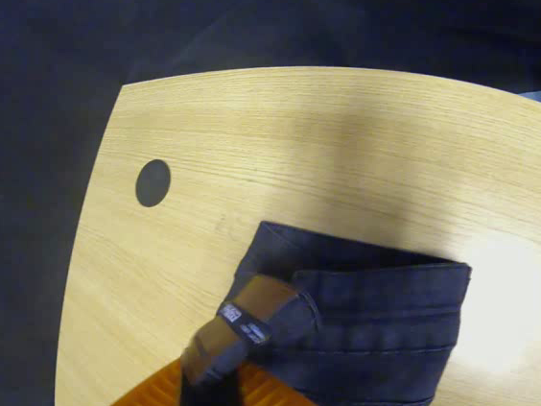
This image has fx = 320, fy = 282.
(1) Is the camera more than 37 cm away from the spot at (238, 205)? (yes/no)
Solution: No
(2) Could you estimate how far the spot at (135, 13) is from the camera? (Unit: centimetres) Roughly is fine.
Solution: Looks like 32 cm.
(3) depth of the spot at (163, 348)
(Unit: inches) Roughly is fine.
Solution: Its depth is about 10 in.
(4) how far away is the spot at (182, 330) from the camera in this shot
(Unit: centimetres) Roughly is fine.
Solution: 26 cm or so.
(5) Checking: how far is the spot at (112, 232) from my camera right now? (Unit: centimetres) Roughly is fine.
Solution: Looks like 33 cm.
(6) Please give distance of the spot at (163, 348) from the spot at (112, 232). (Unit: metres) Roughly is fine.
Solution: Roughly 0.17 m in a straight line.
